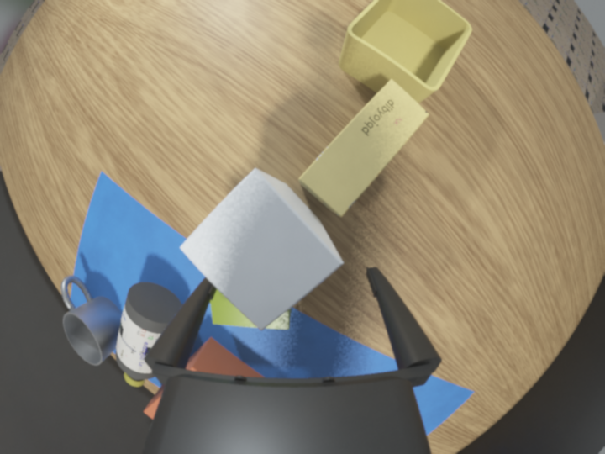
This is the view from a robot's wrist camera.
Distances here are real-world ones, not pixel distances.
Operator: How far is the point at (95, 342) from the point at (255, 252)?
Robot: 0.339 m
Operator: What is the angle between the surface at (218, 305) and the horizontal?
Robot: 0°
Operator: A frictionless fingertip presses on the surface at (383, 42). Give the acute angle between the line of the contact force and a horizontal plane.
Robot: 90°
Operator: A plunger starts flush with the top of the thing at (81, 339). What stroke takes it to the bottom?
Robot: 0.056 m
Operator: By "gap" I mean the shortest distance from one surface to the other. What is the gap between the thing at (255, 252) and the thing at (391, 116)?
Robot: 0.010 m
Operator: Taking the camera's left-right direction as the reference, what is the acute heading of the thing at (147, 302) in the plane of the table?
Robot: 60°
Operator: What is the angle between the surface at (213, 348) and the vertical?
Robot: 0°
